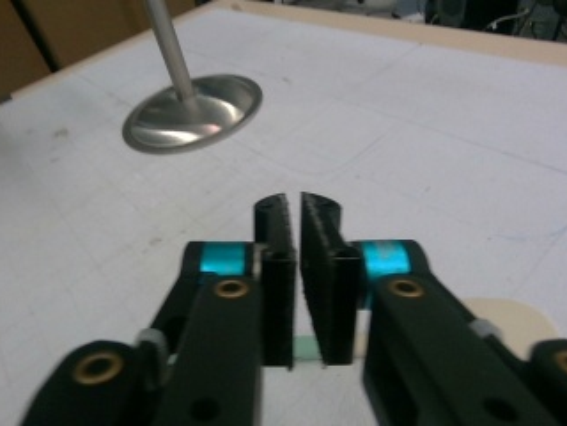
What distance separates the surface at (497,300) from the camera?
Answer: approx. 19.4cm
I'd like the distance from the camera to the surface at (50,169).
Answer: approx. 35.2cm
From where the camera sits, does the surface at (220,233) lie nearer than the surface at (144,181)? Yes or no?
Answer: yes
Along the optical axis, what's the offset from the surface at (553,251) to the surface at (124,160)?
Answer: approx. 13.2cm
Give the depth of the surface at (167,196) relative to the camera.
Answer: approx. 29.5cm
